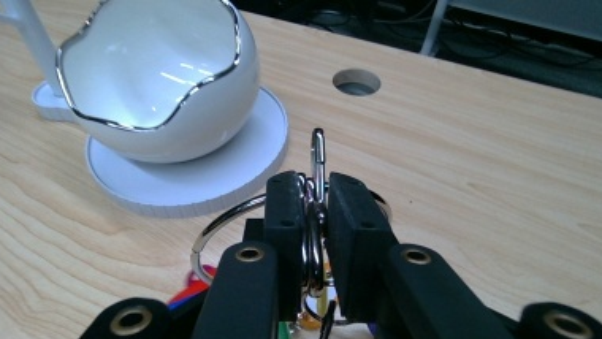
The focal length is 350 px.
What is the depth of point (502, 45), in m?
1.684
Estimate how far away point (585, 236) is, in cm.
23.6
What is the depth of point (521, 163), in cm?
27.9
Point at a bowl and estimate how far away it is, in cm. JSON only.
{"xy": [157, 64], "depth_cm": 29.4}
